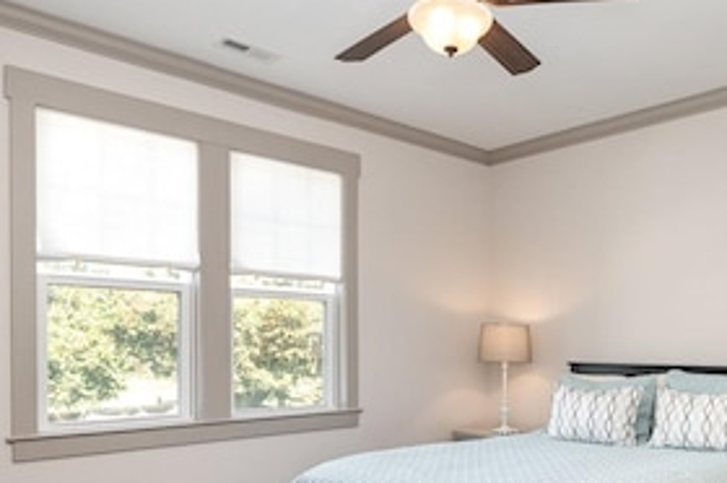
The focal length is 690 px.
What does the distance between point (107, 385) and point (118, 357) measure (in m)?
0.15

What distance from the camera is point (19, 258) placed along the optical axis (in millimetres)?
3416

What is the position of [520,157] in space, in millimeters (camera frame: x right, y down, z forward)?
(1176, -596, 5060)

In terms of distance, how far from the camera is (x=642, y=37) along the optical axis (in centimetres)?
325

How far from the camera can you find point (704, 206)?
3.82m

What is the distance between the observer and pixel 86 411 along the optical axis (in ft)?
11.7

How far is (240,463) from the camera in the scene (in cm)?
389

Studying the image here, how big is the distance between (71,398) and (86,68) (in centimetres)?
155

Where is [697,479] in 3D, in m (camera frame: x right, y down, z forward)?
(1.29, 0.91, 2.39)

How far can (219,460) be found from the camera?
383 cm

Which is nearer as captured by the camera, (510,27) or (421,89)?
(510,27)

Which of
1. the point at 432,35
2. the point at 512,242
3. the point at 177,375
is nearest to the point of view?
the point at 432,35

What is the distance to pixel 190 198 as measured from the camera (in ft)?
13.0

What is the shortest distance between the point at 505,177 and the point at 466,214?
420 mm

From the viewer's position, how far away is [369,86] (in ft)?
13.7

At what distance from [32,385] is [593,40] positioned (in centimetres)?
301

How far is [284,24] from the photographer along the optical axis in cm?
349

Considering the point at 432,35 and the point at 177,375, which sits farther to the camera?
the point at 177,375

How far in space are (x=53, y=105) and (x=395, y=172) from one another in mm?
1980

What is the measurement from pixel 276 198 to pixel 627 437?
2.39 m

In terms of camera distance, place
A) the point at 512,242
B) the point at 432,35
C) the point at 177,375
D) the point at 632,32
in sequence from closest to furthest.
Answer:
the point at 432,35 < the point at 632,32 < the point at 177,375 < the point at 512,242

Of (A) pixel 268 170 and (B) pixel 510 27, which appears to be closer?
(B) pixel 510 27

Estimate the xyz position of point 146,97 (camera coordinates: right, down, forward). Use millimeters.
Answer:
(-1013, -672, 3873)
